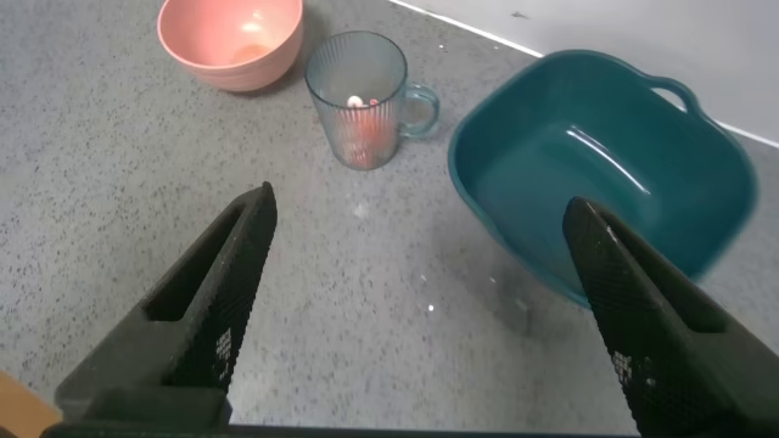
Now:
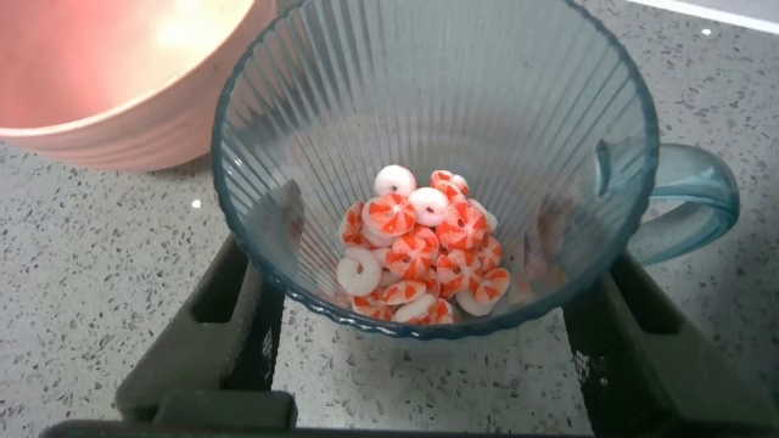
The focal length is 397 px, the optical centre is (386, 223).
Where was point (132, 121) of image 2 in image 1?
[250, 67]
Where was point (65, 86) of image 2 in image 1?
[197, 51]
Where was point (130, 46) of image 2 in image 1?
[224, 33]
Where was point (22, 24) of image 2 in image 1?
[183, 22]
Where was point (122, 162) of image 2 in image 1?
[237, 85]
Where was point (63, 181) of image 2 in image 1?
[189, 98]
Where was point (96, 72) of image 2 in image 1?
[208, 45]
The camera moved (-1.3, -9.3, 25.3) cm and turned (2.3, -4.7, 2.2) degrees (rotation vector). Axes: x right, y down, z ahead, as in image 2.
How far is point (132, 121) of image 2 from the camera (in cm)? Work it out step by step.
Match in image 1: (250, 67)
Lens distortion: small
Without the rotation = (250, 67) rotated by (-2.3, 4.7, -2.2) degrees = (282, 93)
Parallax in x = 282 - 132 = 150 px
Pixels from centre = 282 - 386 = -104 px
Depth = (focal length · move right - pixels from centre · move ahead) / parallax = (397 · (-1.3) - (-104) · 25.3) / 150 = (-516.1 - (-2631.2)) / 150 = 2115.1 / 150 = 14.1 cm
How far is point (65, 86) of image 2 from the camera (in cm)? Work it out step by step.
Match in image 1: (197, 51)
Lens distortion: small
Without the rotation = (197, 51) rotated by (-2.3, 4.7, -2.2) degrees = (232, 82)
Parallax in x = 232 - 65 = 167 px
Pixels from centre = 232 - 386 = -154 px
Depth = (focal length · move right - pixels from centre · move ahead) / parallax = (397 · (-1.3) - (-154) · 25.3) / 167 = (-516.1 - (-3896.2)) / 167 = 3380.1 / 167 = 20.2 cm
